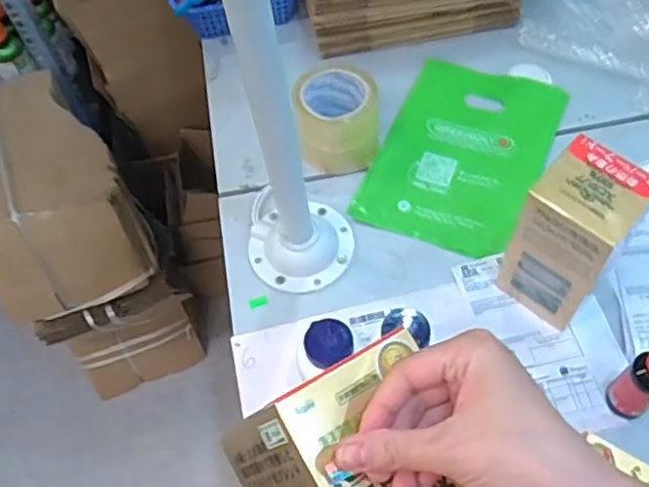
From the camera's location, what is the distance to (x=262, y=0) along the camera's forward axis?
50.3 centimetres

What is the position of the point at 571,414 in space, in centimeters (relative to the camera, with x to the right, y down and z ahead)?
(25.6, 17.7, 67.1)

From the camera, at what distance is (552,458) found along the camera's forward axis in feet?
0.895

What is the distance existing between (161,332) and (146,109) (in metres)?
0.477

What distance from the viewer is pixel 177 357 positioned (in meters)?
1.492

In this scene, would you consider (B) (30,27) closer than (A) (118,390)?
Yes

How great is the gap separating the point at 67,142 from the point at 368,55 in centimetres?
55.9

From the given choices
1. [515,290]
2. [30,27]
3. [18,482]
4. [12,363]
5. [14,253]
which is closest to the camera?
[515,290]

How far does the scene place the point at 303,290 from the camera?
772 millimetres

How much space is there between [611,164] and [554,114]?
0.300 m

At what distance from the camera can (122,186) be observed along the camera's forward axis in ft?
3.824

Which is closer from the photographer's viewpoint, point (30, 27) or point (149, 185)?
point (30, 27)

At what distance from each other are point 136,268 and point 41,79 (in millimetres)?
427

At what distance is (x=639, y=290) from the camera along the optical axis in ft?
2.379

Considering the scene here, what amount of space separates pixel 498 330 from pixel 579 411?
121mm

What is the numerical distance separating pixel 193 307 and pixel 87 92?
530 millimetres

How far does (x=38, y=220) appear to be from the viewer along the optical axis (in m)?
1.095

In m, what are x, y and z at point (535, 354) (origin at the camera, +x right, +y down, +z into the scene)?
(0.229, 0.121, 0.706)

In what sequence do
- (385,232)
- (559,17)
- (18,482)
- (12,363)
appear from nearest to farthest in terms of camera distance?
(385,232), (559,17), (18,482), (12,363)

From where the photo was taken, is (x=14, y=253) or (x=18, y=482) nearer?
(x=14, y=253)

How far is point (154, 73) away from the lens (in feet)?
4.381

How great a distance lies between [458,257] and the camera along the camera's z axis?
775 mm

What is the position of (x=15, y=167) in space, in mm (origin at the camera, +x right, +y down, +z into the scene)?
(-533, -131, 1172)
